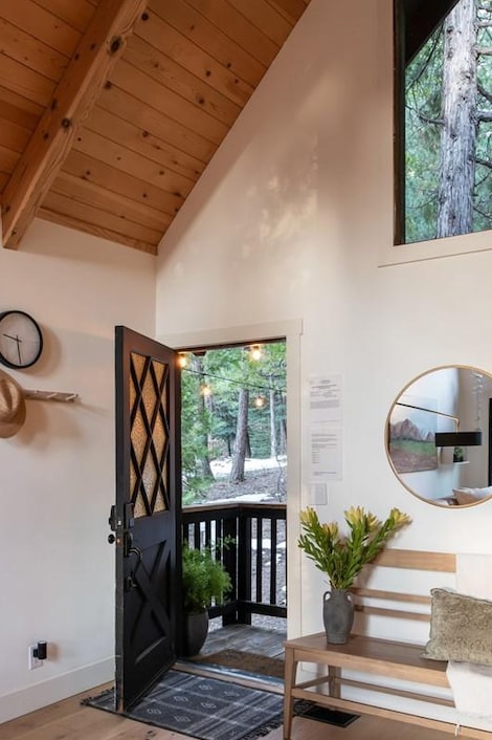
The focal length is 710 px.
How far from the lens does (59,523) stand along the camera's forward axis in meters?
4.12

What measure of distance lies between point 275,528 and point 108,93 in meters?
3.38

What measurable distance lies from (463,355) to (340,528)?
1.18m

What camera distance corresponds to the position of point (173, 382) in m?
4.74

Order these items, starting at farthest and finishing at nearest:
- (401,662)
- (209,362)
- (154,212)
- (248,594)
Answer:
(209,362) > (248,594) > (154,212) > (401,662)

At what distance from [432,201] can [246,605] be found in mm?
3512

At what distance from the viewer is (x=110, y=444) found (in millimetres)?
4511

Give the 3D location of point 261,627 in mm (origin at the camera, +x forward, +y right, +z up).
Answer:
(5577, 121, -2025)

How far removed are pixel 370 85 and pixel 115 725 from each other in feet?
12.1

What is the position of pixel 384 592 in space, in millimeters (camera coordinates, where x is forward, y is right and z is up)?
(3749, 739, -1185)

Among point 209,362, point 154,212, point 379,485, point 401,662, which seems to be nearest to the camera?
point 401,662

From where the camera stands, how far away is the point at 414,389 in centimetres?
374

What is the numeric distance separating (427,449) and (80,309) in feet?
7.30

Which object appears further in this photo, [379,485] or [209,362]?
[209,362]

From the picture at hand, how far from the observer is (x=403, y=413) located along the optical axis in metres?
3.76

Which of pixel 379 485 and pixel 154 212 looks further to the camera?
pixel 154 212

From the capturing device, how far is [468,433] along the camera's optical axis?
3.54 m

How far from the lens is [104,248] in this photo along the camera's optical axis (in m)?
4.55

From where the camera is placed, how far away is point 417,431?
3.71 meters

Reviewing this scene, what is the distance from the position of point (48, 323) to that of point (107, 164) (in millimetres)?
998

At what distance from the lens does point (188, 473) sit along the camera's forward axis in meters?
8.32

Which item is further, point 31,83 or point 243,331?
point 243,331

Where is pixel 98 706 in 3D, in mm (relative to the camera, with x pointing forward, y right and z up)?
(3878, -798, -1830)
